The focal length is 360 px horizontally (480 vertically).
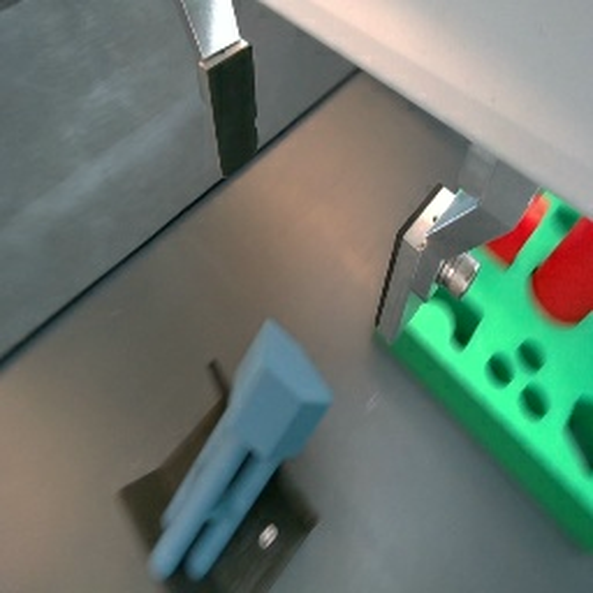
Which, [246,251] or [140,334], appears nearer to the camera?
[140,334]

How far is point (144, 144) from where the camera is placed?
1.311ft

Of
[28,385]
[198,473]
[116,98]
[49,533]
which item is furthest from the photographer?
[116,98]

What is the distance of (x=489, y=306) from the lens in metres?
0.34

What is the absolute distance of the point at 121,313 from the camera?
1.255 ft

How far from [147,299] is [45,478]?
152mm

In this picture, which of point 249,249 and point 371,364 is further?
point 249,249

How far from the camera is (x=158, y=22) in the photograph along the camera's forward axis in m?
0.40

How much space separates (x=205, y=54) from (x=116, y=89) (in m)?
0.31

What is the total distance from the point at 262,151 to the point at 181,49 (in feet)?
0.42

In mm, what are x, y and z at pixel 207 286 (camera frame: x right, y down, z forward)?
(-90, -9, 396)

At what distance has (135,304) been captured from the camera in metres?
0.39

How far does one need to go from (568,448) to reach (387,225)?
235mm

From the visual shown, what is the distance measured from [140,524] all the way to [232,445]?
0.11 metres

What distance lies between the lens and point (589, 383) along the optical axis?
31.0 cm

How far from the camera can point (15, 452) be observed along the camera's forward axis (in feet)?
1.08

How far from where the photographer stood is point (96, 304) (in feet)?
1.26

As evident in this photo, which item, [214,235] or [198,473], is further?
[214,235]

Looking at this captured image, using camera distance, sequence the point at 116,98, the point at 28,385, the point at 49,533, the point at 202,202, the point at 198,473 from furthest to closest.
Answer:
the point at 202,202 > the point at 116,98 > the point at 28,385 > the point at 49,533 > the point at 198,473

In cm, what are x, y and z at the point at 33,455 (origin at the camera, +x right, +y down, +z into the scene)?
(-23.5, 10.9, 32.9)

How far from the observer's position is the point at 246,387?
0.727ft

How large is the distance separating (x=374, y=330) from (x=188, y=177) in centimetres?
25.0

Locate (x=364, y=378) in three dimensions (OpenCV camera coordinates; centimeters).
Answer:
(7.5, 6.1, 36.1)
